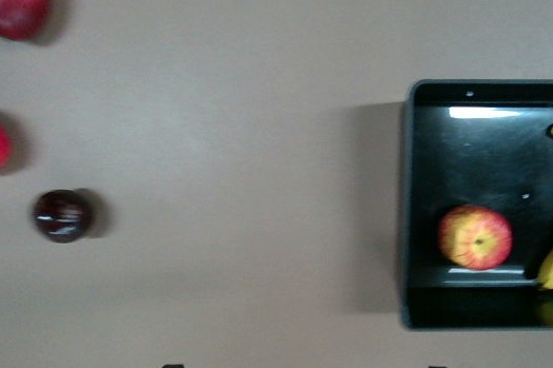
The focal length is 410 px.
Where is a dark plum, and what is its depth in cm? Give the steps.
Location: (61, 213)
Opposite edges: (50, 239), (73, 193)
Span in the image = √((73 − 50)² + (239 − 193)²) = 51 px
Real span ≈ 5.7 cm
Depth = focal length × real span / span in the image = 410 × 5.7 / 51 = 45.8 cm
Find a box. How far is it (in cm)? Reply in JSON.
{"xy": [434, 186], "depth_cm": 48.0}
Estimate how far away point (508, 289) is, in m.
0.506
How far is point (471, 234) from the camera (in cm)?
42.7
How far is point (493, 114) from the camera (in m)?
0.460
